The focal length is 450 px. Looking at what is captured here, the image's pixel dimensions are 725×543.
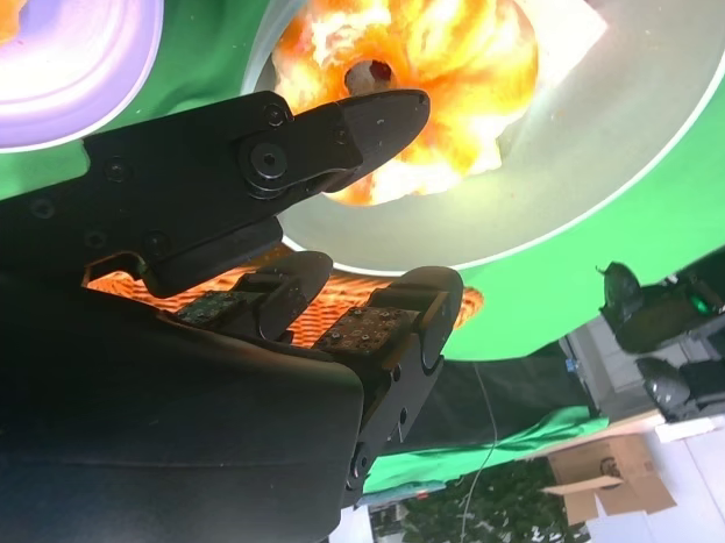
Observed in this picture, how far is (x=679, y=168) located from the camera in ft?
1.256

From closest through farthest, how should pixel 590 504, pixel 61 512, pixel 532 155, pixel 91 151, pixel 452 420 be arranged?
pixel 61 512
pixel 91 151
pixel 532 155
pixel 452 420
pixel 590 504

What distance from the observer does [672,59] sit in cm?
19.4

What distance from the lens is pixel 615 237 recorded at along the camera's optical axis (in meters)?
0.470

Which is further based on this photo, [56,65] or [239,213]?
[56,65]

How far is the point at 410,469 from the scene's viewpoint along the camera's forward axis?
109.4 centimetres

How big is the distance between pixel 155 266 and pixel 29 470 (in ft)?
0.106

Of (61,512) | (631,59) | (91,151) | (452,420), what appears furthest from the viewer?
(452,420)

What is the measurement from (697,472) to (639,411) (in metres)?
0.399

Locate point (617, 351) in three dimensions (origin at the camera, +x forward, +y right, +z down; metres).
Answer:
(1.899, 1.087, 0.343)

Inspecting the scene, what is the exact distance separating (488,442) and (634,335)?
81.0 centimetres

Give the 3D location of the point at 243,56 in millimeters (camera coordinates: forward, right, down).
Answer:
(228, -60, -109)

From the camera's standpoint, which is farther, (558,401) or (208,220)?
(558,401)

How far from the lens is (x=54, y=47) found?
0.204 m

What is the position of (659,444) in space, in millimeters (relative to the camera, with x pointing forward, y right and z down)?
(1978, 1326, 776)

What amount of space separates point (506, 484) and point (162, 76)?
12.830ft

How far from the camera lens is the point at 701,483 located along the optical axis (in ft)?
5.990

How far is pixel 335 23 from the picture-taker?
0.136 meters

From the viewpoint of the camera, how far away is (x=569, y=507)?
198.8 centimetres

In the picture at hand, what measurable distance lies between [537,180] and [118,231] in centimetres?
24.5

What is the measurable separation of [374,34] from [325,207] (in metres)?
0.110

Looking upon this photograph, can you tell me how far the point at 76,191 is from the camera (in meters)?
0.065

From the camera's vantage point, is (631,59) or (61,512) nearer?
(61,512)
